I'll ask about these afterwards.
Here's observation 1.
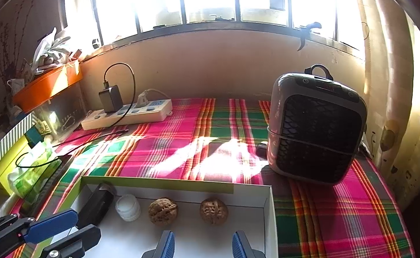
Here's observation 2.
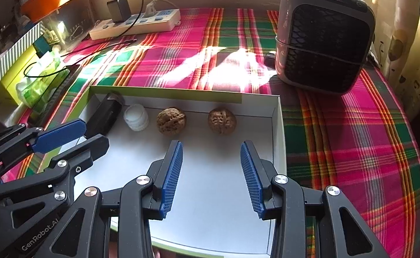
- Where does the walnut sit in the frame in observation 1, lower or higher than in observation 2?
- lower
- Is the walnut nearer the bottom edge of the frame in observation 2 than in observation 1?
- no
